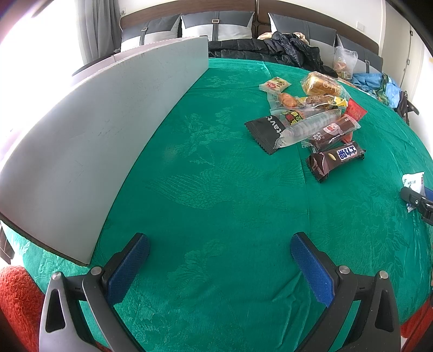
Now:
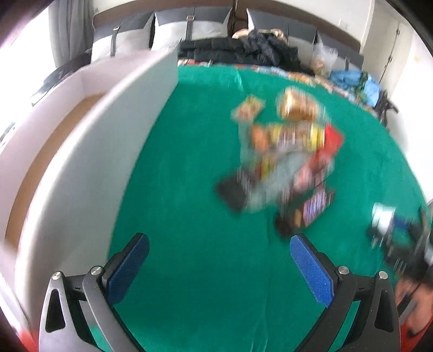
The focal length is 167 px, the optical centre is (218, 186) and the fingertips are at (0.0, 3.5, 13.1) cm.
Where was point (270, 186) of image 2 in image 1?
[301, 128]
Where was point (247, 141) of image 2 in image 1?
[276, 103]
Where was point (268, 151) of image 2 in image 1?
[296, 108]
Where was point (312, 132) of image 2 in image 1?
[335, 100]
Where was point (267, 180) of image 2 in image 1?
[297, 125]
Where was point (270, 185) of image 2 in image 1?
[301, 127]
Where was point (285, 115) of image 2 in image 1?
[310, 88]
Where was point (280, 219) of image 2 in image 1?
[313, 159]
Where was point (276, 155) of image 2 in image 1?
[304, 111]
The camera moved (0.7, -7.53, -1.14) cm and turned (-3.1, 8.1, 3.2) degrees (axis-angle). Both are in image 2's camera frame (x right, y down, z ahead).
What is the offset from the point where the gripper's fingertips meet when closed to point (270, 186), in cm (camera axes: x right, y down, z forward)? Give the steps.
Same point in image 1: (301, 128)
Lens distortion: too large to triangulate
Depth by eye ≈ 18.0 cm
Right of the camera = (x − centre x) × depth / focal length = (270 − 218) × 18.0 / 167 = 5.6 cm
Down from the camera = (y − centre y) × depth / focal length = (186 − 186) × 18.0 / 167 = 0.0 cm
Offset = (right, down, depth) − fingertips = (5.6, 0.0, 18.0) − (0.0, 3.5, 13.1) = (5.6, -3.5, 4.9) cm
Would closing now pinch that exact spot? no
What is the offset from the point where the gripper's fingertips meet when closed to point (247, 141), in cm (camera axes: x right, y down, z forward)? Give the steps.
Same point in image 1: (276, 103)
Lens distortion: too large to triangulate
Depth by eye ≈ 23.2 cm
Right of the camera ≈ 4.1 cm
Down from the camera ≈ -6.4 cm
Offset = (right, down, depth) − fingertips = (4.1, -6.4, 23.2) − (0.0, 3.5, 13.1) = (4.1, -9.9, 10.1) cm
Would closing now pinch that exact spot? no
